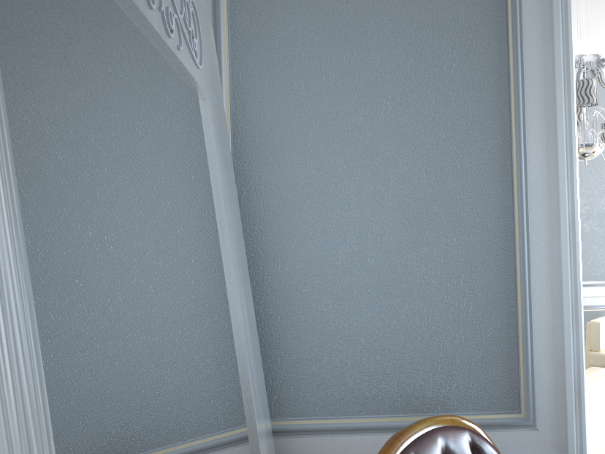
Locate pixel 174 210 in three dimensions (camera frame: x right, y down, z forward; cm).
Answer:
(-18, -2, 94)

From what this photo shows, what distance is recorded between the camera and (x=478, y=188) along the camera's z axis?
1.71 m

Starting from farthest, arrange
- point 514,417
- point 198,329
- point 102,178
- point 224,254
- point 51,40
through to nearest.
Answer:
point 514,417 → point 224,254 → point 198,329 → point 102,178 → point 51,40

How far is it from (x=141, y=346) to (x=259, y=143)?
110 cm

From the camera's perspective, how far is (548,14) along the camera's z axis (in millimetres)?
1707

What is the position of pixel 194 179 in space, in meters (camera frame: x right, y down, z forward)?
(-0.19, -0.08, 1.15)

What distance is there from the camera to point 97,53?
0.67 m

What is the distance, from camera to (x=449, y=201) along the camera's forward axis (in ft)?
5.61

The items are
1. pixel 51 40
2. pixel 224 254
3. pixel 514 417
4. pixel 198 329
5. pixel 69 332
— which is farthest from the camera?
pixel 514 417

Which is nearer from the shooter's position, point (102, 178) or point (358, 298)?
point (102, 178)

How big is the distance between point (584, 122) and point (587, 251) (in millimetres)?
1934

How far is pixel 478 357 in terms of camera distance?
171 cm

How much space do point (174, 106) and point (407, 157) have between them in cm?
82

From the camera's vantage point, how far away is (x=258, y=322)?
1717 mm

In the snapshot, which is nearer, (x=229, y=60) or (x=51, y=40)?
(x=51, y=40)

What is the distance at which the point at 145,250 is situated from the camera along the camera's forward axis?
749 mm

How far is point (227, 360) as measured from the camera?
1215 mm

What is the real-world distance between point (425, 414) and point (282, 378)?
1.28 feet

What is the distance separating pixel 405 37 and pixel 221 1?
495 millimetres

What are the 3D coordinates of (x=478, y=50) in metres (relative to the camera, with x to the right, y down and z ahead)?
(0.47, -0.47, 1.71)

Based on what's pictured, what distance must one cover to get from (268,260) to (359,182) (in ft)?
1.04

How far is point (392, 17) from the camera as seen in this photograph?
5.62 ft

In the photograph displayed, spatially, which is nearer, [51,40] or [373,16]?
[51,40]
